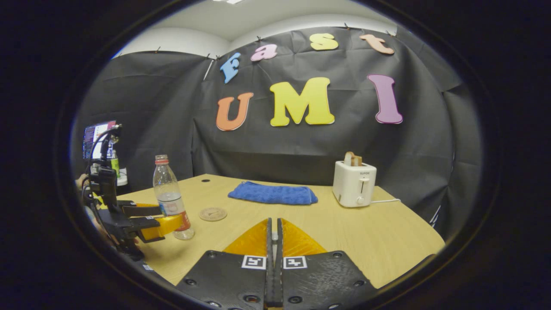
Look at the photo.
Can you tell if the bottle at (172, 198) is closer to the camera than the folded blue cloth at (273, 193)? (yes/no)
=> Yes.
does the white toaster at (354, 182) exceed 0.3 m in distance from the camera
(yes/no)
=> Yes.
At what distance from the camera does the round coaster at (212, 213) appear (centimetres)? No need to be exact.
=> Depth: 37 cm.
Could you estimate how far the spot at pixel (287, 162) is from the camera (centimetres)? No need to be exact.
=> It's 71 cm away.
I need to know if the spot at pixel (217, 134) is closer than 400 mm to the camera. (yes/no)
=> No.
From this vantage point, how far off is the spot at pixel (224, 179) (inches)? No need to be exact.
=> Depth: 31 in.
